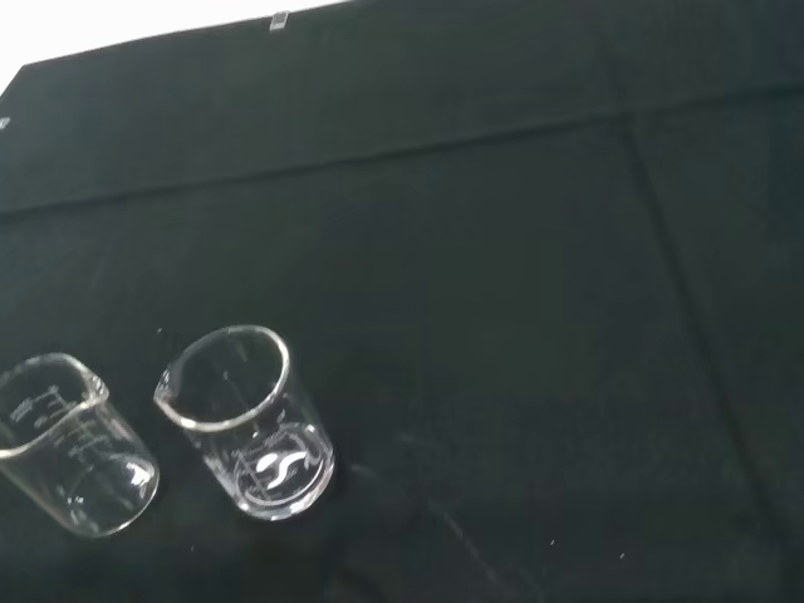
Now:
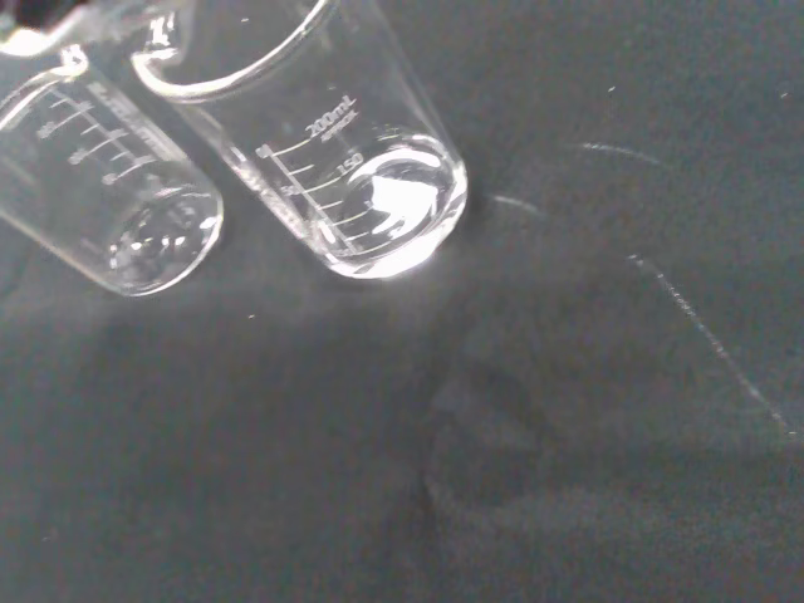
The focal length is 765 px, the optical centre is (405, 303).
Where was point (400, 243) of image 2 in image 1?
[296, 497]
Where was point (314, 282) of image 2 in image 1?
[234, 522]
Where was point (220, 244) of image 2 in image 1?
[158, 497]
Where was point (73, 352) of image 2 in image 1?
[42, 581]
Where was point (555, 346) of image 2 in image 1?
[391, 557]
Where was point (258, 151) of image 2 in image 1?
[228, 452]
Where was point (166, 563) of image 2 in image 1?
out of view
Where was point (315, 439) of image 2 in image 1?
out of view
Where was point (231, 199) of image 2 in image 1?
[165, 464]
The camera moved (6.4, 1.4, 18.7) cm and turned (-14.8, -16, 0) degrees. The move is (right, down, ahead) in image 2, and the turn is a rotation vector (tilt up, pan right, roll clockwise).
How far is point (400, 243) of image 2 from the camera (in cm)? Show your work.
Match in image 1: (296, 497)
Lens distortion: small
With the camera's turn undone = (296, 497) rotated by (14.8, 16, 0) degrees = (512, 294)
Shift in x = 512 - 400 = 112 px
Pixels from centre = 512 - 405 = 107 px
Depth = (focal length × move right - pixels from centre × move ahead) / shift = (765 × 6.4 - 107 × 18.7) / 112 = (4896 - 2000.9) / 112 = 2895.1 / 112 = 25.8 cm
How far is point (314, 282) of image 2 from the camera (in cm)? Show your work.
Match in image 1: (234, 522)
Lens distortion: small
With the camera's turn undone = (234, 522) rotated by (14.8, 16, 0) degrees = (454, 315)
Shift in x = 454 - 314 = 140 px
Pixels from centre = 454 - 405 = 49 px
Depth = (focal length × move right - pixels from centre × move ahead) / shift = (765 × 6.4 - 49 × 18.7) / 140 = (4896 - 916.3) / 140 = 3979.7 / 140 = 28.4 cm
